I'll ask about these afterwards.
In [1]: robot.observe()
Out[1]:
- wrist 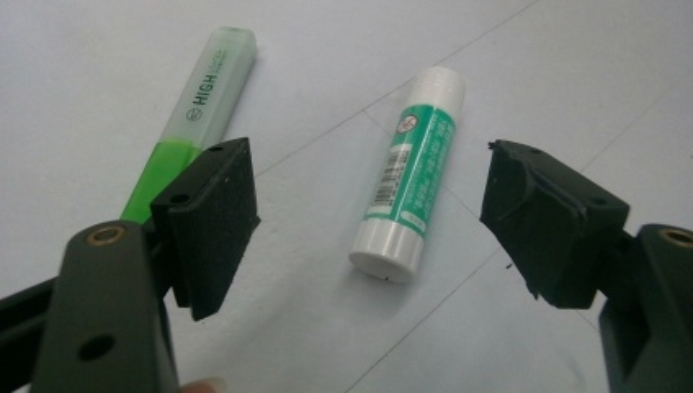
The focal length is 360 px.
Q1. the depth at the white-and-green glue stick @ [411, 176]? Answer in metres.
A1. 0.134 meters

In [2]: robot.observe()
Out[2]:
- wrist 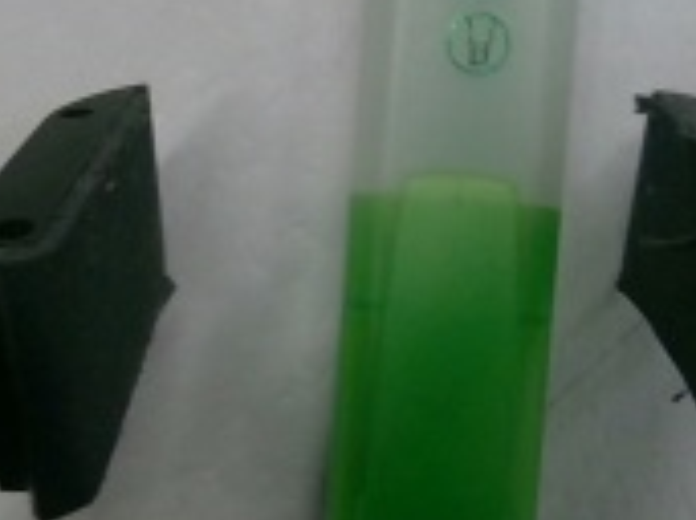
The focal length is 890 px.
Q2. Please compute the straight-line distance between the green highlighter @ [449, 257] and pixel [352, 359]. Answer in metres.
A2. 0.015 meters

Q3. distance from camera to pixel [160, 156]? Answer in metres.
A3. 0.110 meters

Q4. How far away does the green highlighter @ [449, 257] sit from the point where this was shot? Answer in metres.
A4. 0.094 meters

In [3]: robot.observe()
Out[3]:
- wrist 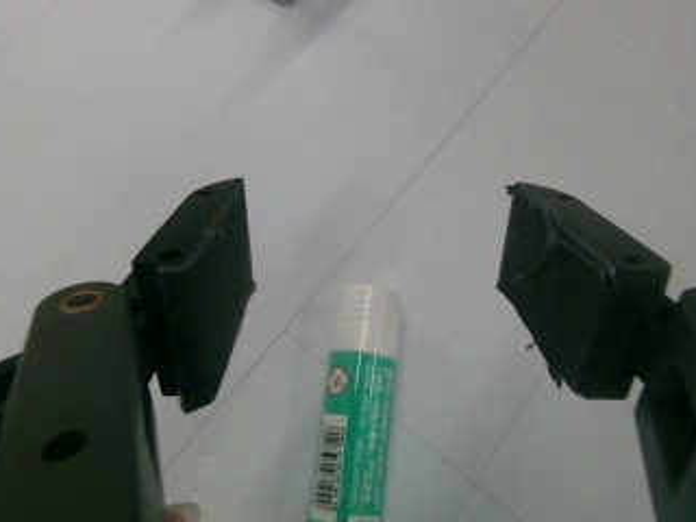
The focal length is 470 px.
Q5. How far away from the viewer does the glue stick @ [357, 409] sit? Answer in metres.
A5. 0.158 meters

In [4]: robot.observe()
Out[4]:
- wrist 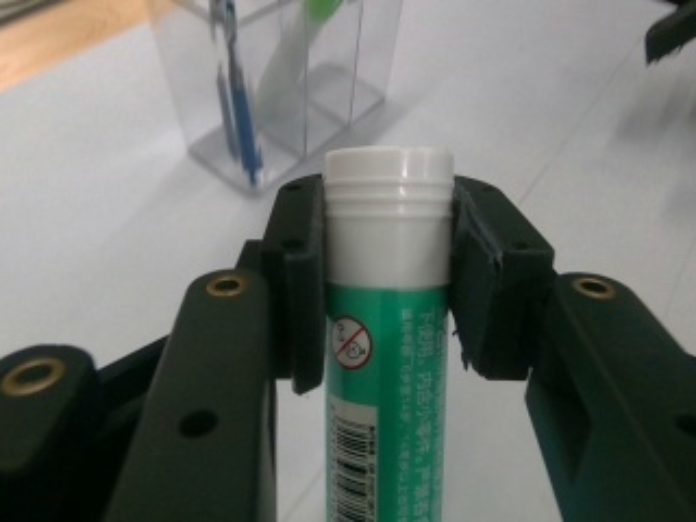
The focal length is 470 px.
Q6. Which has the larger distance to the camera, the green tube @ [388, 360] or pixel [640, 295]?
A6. Pixel [640, 295]

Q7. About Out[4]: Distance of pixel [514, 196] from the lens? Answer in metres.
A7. 0.277 meters

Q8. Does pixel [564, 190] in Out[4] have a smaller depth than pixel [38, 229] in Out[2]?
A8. No

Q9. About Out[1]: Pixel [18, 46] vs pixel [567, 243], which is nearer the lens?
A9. Pixel [567, 243]

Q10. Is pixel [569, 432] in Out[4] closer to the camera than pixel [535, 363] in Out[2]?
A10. Yes

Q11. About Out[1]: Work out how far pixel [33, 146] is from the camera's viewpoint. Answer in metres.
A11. 0.168 meters

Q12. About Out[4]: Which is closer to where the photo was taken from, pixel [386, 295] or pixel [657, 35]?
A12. Pixel [386, 295]

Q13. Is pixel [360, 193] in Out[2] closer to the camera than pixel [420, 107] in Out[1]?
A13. Yes

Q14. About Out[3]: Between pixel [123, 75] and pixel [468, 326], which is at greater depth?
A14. Pixel [123, 75]

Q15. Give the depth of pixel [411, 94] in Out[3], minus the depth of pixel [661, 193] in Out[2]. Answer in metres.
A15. 0.145 meters

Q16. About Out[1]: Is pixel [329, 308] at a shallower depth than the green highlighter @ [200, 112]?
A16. Yes

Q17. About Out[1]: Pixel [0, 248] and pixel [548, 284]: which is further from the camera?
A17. Pixel [0, 248]

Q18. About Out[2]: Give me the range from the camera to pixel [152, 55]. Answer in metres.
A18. 0.110 meters

